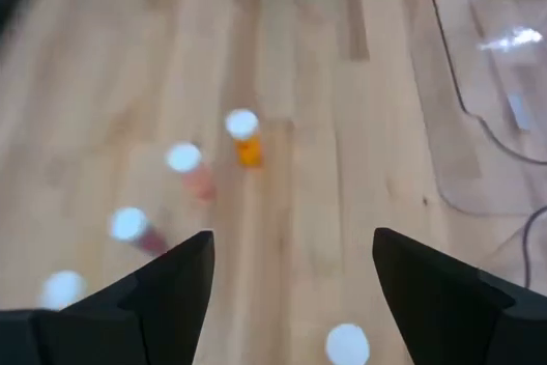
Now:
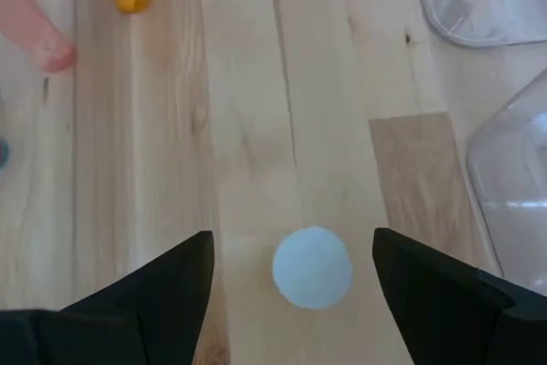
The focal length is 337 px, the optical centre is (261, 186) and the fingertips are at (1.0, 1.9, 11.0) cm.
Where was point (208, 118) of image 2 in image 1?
[290, 238]
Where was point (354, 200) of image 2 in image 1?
[379, 307]
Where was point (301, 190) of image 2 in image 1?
[345, 295]
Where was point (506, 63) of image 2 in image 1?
[494, 225]
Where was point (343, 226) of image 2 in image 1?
[369, 323]
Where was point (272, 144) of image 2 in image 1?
[329, 260]
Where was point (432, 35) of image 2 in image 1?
[442, 200]
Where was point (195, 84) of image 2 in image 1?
[284, 214]
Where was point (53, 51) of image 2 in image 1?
[201, 188]
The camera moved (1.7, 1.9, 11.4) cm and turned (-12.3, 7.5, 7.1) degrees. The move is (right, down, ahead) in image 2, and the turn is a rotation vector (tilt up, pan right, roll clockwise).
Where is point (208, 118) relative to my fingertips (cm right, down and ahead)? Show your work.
In image 1: (290, 238)
Lens distortion: small
With the camera's turn undone = (290, 238) rotated by (12.3, -7.5, -7.1) degrees = (247, 164)
Disparity in y = 164 - 118 = 46 px
Pixels from centre = 164 - 186 = -22 px
Depth = (focal length * move down - pixels from centre * move ahead) / disparity = (337 * 1.9 - (-22) * 11.4) / 46 = (640.3 - (-250.8)) / 46 = 891.1 / 46 = 19.4 cm
Right of the camera = (x - centre x) * depth / focal length = (208 - 261) * 19.4 / 337 = -3.1 cm
Down from the camera = (y - centre y) * depth / focal length = (118 - 186) * 19.4 / 337 = -3.9 cm
Offset = (right, down, depth) - fingertips = (-3.1, -3.9, 19.4) - (1.0, 1.9, 11.0) = (-4.1, -5.8, 8.4) cm
Between the fingers? no
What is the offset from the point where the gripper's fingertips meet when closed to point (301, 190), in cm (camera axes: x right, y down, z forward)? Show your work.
In image 1: (345, 295)
Lens distortion: small
With the camera's turn undone = (345, 295) rotated by (12.3, -7.5, -7.1) degrees = (304, 210)
Disparity in y = 210 - 190 = 20 px
Pixels from centre = 210 - 186 = 24 px
Depth = (focal length * move down - pixels from centre * move ahead) / disparity = (337 * 1.9 - 24 * 11.4) / 20 = (640.3 - 273.6) / 20 = 366.7 / 20 = 18.3 cm
Right of the camera = (x - centre x) * depth / focal length = (301 - 261) * 18.3 / 337 = 2.2 cm
Down from the camera = (y - centre y) * depth / focal length = (190 - 186) * 18.3 / 337 = 0.2 cm
Offset = (right, down, depth) - fingertips = (2.2, 0.2, 18.3) - (1.0, 1.9, 11.0) = (1.2, -1.7, 7.3) cm
Between the fingers? no
